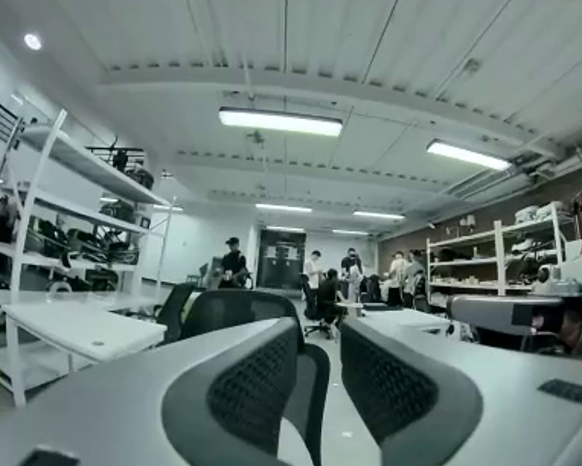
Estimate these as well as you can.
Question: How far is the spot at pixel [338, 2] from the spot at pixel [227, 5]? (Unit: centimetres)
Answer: 80.3 centimetres

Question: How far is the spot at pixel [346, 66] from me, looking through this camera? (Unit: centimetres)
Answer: 164.8 centimetres

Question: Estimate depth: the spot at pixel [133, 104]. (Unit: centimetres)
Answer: 238.4 centimetres

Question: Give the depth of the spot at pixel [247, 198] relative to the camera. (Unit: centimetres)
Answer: 507.3 centimetres

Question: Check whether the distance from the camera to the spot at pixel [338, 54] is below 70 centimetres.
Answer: Nope

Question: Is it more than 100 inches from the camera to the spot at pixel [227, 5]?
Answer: Nope

